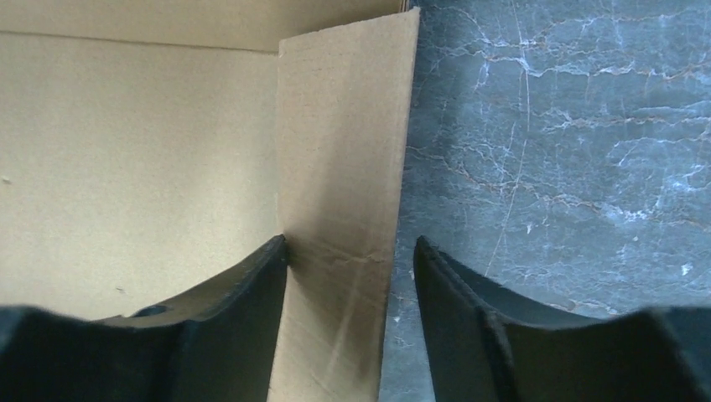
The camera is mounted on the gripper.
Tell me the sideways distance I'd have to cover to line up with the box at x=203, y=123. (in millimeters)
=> Should be 69 millimeters left.
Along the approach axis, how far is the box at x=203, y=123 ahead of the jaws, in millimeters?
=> Around 54 millimeters forward.
